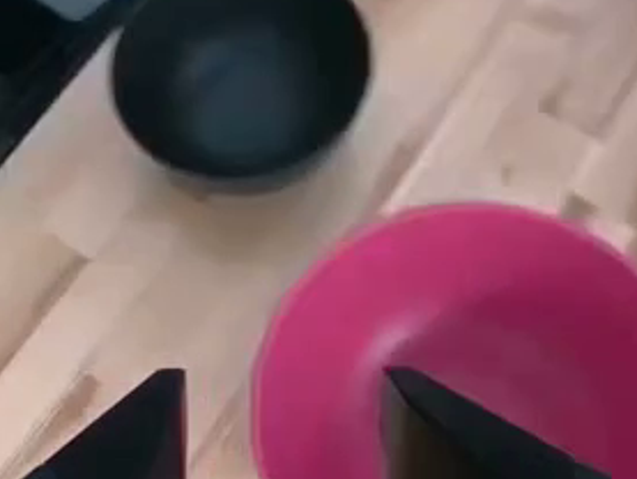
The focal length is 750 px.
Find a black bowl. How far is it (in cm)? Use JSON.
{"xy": [244, 42], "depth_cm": 47.2}
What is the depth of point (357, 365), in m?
0.341
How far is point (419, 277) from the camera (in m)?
0.328
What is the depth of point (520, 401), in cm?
33.2
